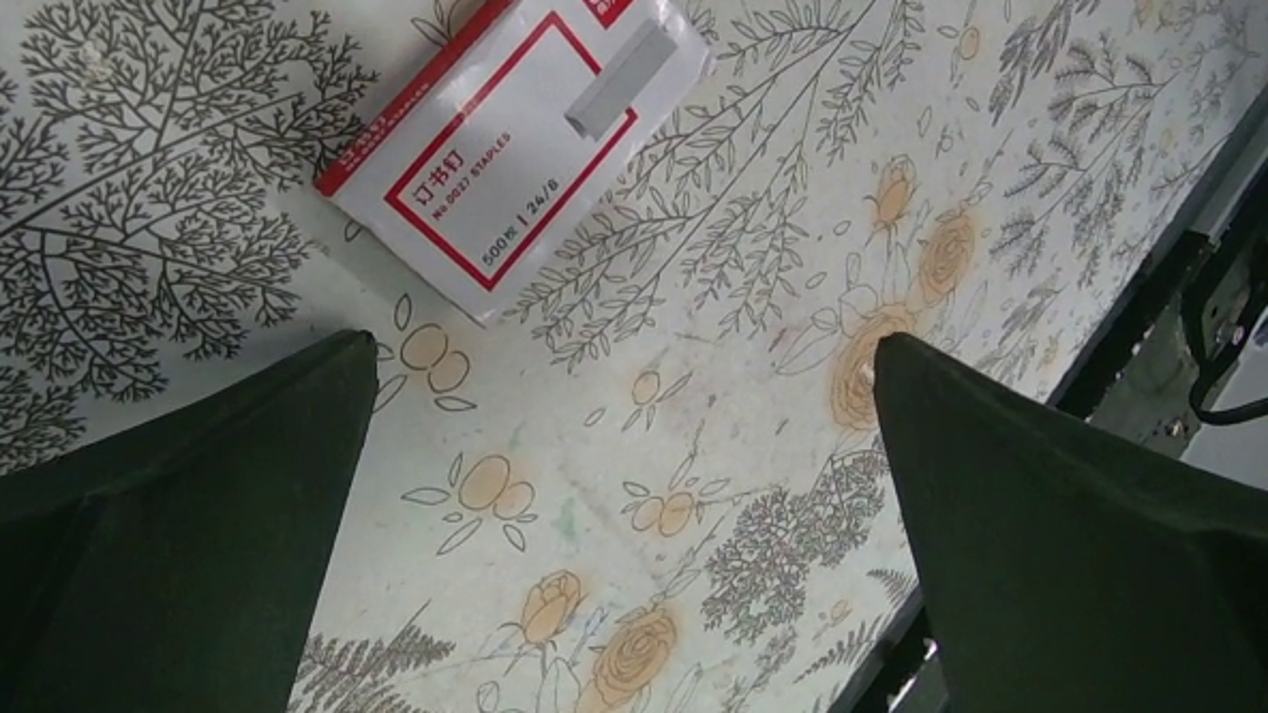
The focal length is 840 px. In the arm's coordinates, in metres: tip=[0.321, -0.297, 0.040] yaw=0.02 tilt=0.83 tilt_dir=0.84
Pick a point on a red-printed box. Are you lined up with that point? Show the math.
Red-printed box: at (508, 138)
Where the gripper would land if it went straight down: (536, 297)
Error right in the image: about -0.012 m
Error up in the image: about 0.036 m
Image right, in the arm's axes = (cos(yaw), sin(yaw)) = (cos(0.02), sin(0.02)) = (1.000, 0.020)
Image up, in the arm's axes = (-sin(yaw), cos(yaw)) = (-0.020, 1.000)
Move = error right * image right + error up * image up = -0.012 * (1.000, 0.020) + 0.036 * (-0.020, 1.000) = (-0.013, 0.036) m
Goal = tip + move = (0.321, -0.297) + (-0.013, 0.036) = (0.308, -0.261) m
Distance to move = sqrt((-0.013)^2 + 0.036^2) = 0.038 m
Lined up (within 0.02 m)? 0.038 >= 0.02, so no
